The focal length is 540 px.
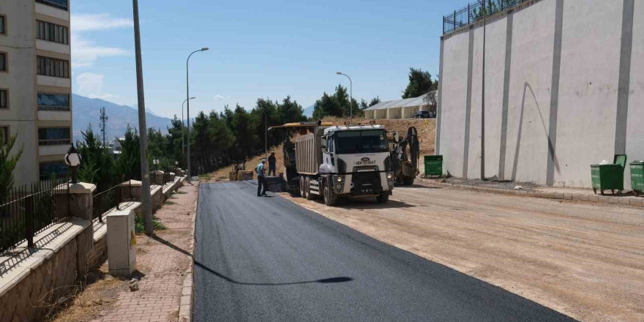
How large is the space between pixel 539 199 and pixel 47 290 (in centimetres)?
1994

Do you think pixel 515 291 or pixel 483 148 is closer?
pixel 515 291

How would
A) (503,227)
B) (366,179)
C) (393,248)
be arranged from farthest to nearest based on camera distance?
(366,179)
(503,227)
(393,248)

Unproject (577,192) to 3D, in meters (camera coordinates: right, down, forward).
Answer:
(10.54, 1.31, 22.36)

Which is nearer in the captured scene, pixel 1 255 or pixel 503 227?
pixel 1 255

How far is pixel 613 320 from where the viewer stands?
20.5 feet

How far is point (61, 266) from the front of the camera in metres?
7.30

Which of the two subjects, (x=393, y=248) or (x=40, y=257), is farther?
(x=393, y=248)

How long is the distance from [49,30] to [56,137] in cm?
854

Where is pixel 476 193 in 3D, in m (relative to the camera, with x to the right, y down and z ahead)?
(7.47, 1.57, 26.19)

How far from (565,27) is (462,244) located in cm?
1935

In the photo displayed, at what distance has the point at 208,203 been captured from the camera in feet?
78.6

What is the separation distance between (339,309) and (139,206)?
366 inches

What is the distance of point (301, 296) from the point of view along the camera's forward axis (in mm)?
7570

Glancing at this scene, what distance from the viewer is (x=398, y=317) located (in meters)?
6.50

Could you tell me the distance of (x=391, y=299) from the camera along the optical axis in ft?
23.8

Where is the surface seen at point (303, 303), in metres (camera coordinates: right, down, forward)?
(-0.25, 1.89, 7.21)

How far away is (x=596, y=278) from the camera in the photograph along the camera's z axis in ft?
26.9

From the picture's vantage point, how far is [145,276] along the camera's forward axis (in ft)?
29.0

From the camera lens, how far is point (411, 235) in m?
12.9

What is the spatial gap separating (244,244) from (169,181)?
876 inches

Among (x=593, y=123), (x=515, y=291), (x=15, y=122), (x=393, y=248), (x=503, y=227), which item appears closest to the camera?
(x=515, y=291)

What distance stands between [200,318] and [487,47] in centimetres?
3102
